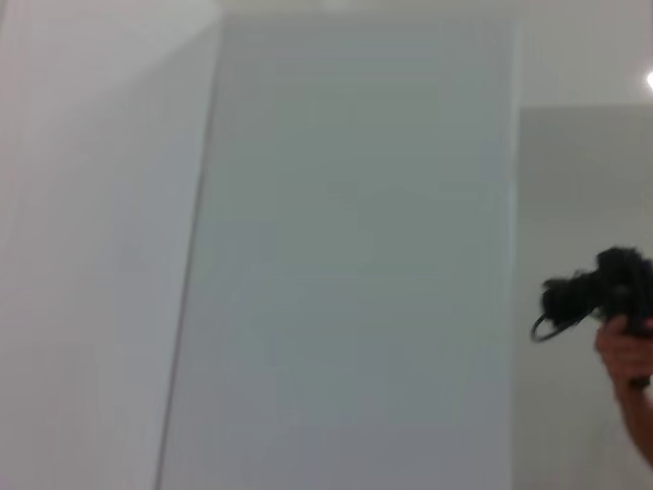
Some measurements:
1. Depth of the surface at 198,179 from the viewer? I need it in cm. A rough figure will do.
~92 cm
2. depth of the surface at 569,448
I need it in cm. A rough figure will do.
~160 cm
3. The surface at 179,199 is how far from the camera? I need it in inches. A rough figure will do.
~35 in
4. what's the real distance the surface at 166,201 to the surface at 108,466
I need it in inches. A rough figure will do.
~11 in
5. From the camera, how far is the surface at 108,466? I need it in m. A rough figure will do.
~0.75 m
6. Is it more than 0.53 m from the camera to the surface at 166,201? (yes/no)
yes
